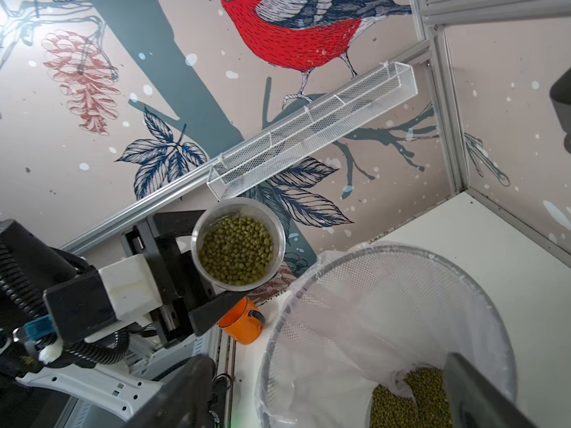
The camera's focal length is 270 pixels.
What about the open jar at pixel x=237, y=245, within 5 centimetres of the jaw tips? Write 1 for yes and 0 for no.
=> 0
